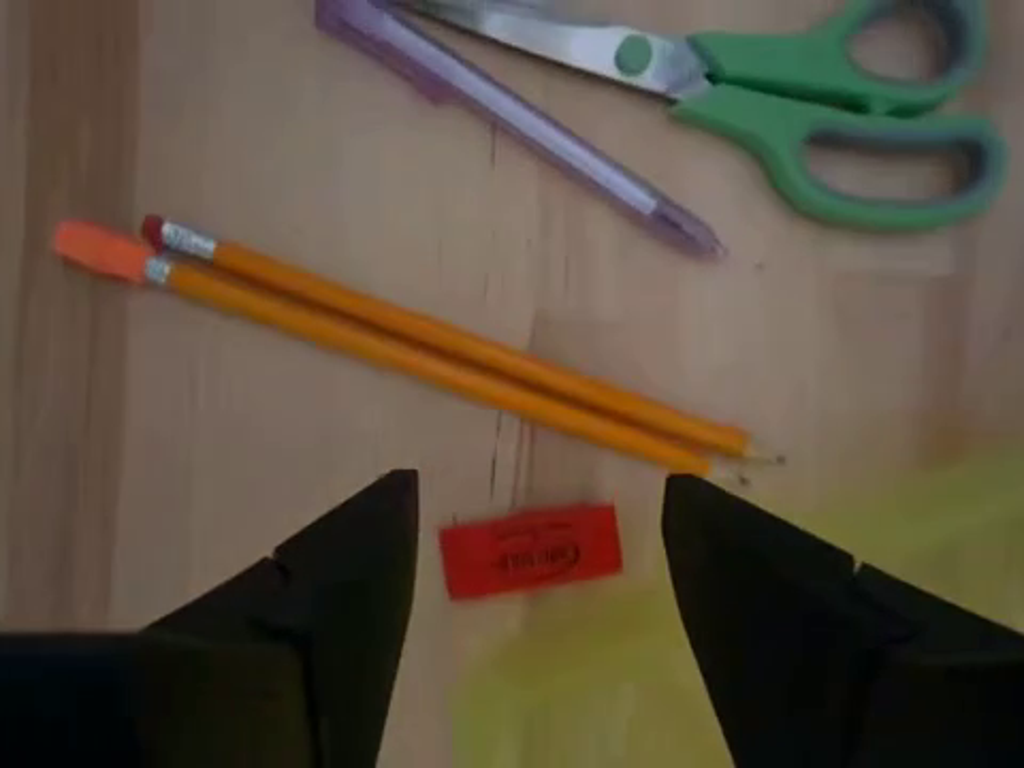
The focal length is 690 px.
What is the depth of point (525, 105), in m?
0.203
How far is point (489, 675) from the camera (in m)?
0.206
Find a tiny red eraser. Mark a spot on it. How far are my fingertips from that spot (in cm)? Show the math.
Where the fingertips would meet: at (555, 512), depth ≈ 11.0 cm
Tiny red eraser: at (530, 549), depth ≈ 20.4 cm
Ahead = object depth - fingertip depth = 20.4 - 11.0 = 9.4 cm
Right of the fingertips ≈ 0.1 cm
Down from the fingertips ≈ 2.7 cm
Distance = √(ahead² + right² + down²) = √(9.4² + 0.1² + 2.7²) = 9.8 cm
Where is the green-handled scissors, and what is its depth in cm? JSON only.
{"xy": [828, 107], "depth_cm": 21.4}
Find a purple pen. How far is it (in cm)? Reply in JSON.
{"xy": [519, 129], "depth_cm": 20.4}
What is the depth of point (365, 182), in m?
0.201
